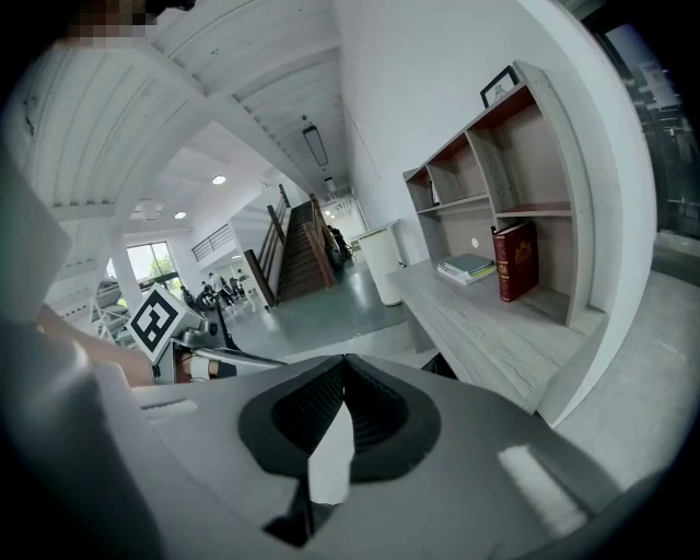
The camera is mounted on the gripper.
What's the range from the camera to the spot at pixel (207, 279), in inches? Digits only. 228.0
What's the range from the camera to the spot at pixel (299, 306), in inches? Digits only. 107.9
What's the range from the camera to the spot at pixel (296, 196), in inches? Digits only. 225.9
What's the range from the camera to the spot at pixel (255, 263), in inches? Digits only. 123.7
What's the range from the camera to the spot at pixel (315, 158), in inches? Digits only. 95.1
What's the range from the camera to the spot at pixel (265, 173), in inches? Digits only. 189.5
